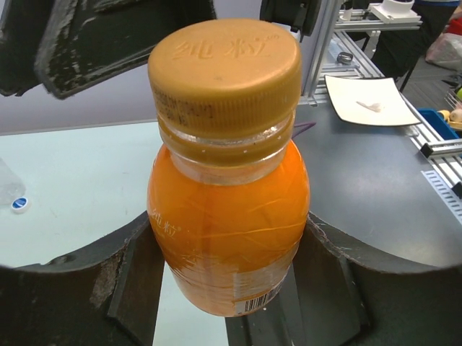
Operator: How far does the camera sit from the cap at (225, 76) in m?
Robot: About 0.061 metres
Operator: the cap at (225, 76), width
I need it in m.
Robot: About 0.035 metres
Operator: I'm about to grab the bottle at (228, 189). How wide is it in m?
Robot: About 0.053 metres
